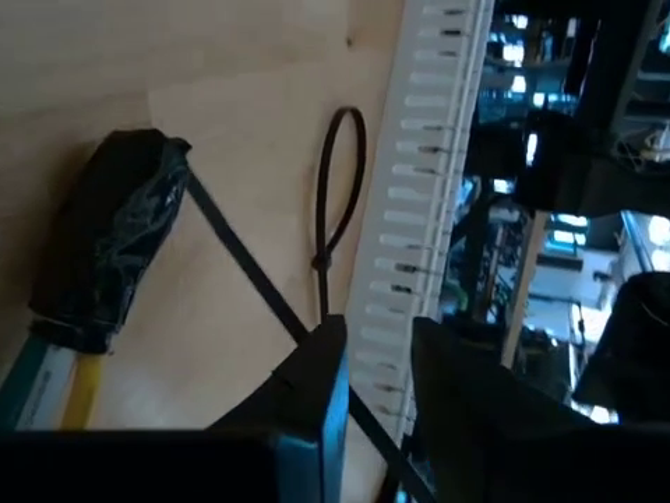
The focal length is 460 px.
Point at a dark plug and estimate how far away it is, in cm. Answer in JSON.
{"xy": [110, 238], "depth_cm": 8.5}
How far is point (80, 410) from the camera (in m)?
0.099
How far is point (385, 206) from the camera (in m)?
0.280
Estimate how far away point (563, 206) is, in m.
0.410
